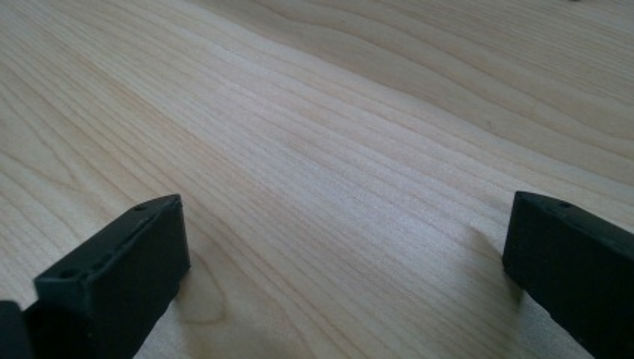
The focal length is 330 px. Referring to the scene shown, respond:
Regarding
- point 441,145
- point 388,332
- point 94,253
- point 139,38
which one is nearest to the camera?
point 94,253

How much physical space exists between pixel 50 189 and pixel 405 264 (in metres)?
0.117

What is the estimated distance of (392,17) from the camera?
14.6 centimetres

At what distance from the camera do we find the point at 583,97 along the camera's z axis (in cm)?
12.4

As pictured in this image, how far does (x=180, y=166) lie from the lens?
11.0 centimetres

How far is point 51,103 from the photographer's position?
123 mm

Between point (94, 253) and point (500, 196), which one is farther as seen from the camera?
point (500, 196)

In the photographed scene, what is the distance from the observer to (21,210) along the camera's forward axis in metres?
0.103

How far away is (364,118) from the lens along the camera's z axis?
0.120 metres

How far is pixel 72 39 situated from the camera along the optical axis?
139 mm

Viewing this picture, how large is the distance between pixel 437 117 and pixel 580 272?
71 mm

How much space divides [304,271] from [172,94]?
0.277 feet

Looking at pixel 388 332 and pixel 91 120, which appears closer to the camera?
pixel 388 332

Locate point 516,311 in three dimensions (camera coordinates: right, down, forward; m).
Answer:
(0.056, 0.037, 0.090)

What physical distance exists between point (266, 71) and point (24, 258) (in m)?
0.101

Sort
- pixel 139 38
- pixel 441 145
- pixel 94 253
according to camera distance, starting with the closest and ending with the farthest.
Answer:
1. pixel 94 253
2. pixel 441 145
3. pixel 139 38

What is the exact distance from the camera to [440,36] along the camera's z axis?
0.140 metres

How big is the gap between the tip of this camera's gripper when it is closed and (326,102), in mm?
38

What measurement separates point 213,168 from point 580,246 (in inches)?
3.95

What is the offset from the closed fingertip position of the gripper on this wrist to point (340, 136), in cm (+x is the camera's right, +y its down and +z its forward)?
(0.0, -2.2, 0.4)

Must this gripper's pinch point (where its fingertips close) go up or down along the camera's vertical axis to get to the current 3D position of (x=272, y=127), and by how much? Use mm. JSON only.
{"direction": "up", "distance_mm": 25}

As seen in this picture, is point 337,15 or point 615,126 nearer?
point 615,126

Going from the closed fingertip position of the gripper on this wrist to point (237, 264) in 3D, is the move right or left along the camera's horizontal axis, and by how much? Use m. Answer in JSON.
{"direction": "left", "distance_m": 0.032}

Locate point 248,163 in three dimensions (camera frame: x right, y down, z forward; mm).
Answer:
(-23, -5, 111)

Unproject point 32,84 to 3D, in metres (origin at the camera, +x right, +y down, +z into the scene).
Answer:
(-0.112, -0.037, 0.127)

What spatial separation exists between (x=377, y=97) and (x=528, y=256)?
74 millimetres

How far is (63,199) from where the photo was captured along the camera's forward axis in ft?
0.344
